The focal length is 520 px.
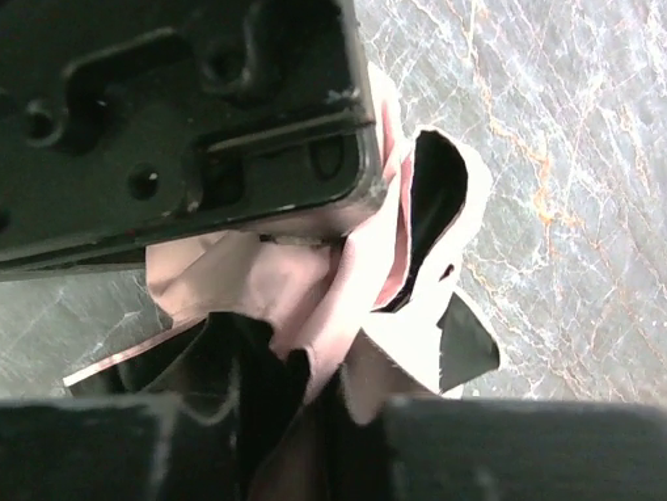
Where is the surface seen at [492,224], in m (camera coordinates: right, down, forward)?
(0.068, -0.011, 0.226)

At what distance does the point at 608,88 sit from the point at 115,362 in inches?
10.55

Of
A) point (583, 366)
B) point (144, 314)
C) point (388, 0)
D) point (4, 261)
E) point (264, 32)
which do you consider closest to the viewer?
point (264, 32)

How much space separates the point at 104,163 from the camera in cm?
5.2

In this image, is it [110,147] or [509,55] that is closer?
[110,147]

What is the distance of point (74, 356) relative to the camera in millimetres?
140

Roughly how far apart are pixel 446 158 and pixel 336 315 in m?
0.06

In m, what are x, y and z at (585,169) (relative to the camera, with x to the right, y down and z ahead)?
(0.124, -0.040, 0.260)

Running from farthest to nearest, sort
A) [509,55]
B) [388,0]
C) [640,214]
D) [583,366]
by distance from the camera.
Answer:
1. [640,214]
2. [583,366]
3. [509,55]
4. [388,0]

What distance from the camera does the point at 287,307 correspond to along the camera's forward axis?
107mm

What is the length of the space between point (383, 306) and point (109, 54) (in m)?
0.09

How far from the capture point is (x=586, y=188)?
0.853 ft

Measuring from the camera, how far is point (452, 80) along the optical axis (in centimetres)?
21.6

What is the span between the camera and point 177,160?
0.05m

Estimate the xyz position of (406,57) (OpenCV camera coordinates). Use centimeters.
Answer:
(2.9, -7.7, 20.4)

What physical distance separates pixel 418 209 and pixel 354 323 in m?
0.04

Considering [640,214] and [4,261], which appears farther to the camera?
[640,214]

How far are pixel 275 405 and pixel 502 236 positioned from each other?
0.16 meters

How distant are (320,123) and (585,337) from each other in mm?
247

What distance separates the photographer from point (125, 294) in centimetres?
14.7

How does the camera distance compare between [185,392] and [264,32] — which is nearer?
[264,32]

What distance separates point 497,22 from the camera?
9.08 inches

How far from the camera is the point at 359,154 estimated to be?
2.28 inches
